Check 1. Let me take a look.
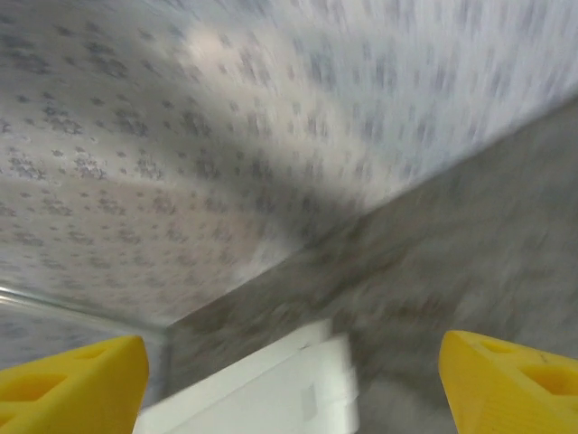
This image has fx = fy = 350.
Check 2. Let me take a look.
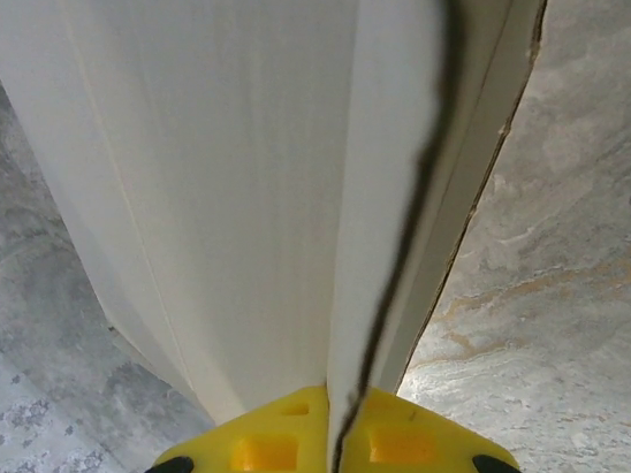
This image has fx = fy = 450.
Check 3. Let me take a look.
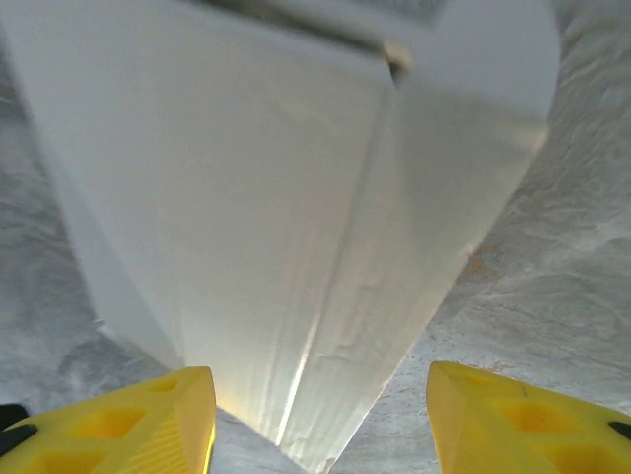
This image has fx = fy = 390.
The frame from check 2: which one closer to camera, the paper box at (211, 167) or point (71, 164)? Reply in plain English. The paper box at (211, 167) is closer to the camera.
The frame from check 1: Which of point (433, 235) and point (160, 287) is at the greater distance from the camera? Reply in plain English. Point (160, 287) is deeper.
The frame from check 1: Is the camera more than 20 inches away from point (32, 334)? yes
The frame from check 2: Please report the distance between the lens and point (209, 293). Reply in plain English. Around 6.8 inches.
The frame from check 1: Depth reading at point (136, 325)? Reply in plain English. 36.5 inches from the camera.
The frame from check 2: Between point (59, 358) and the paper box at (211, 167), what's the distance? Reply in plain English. I get 17.3 inches.
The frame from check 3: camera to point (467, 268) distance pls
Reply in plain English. The depth is 5.2 inches.
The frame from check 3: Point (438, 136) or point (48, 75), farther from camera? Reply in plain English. Farther: point (48, 75)
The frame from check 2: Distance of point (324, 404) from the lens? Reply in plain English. Around 3.2 inches.
